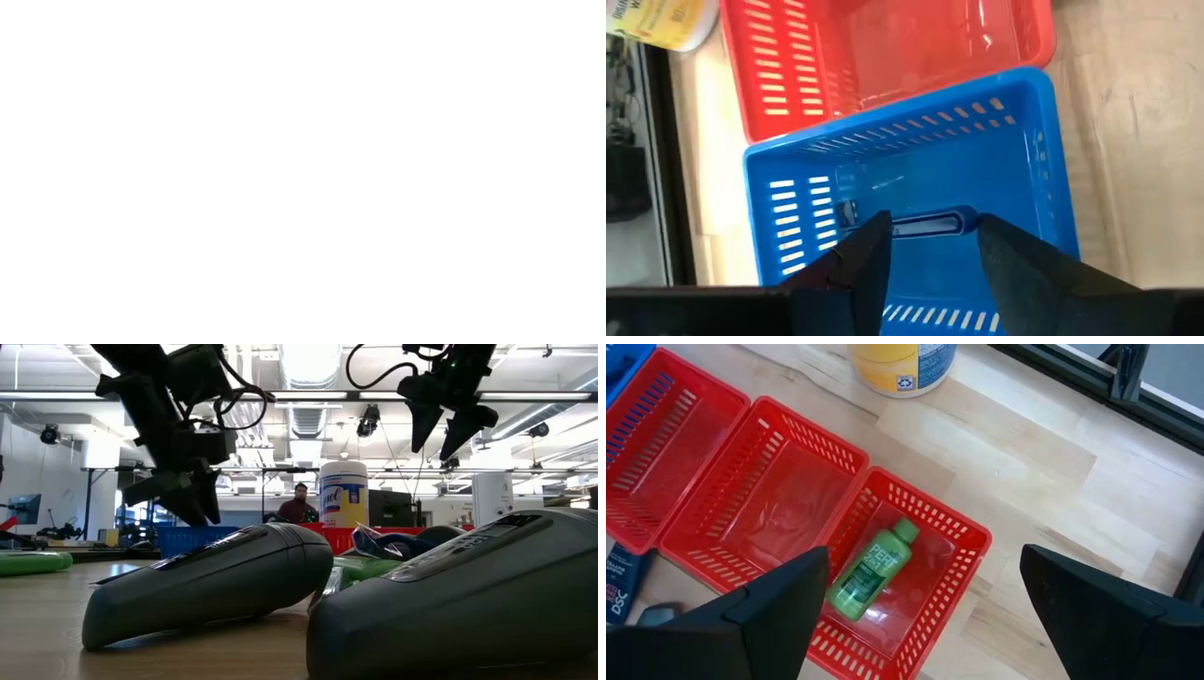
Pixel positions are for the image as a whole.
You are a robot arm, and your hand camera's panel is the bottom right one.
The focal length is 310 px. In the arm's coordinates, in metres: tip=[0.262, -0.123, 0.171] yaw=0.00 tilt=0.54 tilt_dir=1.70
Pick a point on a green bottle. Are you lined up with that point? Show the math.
Green bottle: pixel (873, 568)
Where the gripper would land: (929, 564)
Offset right in the image ≈ -0.049 m
Offset up in the image ≈ -0.004 m
Image right, in the arm's axes = (cos(yaw), sin(yaw)) = (cos(0.00), sin(0.00)) = (1.000, 0.000)
Image up, in the arm's axes = (-sin(yaw), cos(yaw)) = (0.000, 1.000)
Move = offset right × image right + offset up × image up = -0.049 × (1.000, 0.000) + (-0.004) × (0.000, 1.000) = (-0.049, -0.004) m
New position = tip + move = (0.262, -0.123) + (-0.049, -0.004) = (0.213, -0.127) m
Distance to move = √((-0.049)² + (-0.004)²) = 0.049 m
Lined up (within 0.02 m)? 0.049 ≥ 0.02, so no
